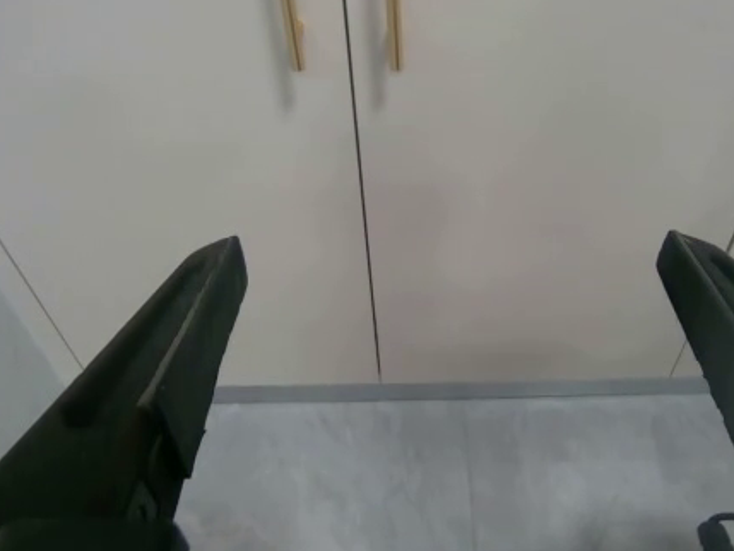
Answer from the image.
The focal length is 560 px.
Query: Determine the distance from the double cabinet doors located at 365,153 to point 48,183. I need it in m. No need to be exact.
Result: 0.32 m
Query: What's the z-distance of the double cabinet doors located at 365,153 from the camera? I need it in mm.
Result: 548 mm
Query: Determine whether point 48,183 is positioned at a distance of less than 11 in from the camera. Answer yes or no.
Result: No
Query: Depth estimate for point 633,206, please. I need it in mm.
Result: 577 mm
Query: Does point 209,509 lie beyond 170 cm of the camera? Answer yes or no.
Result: No
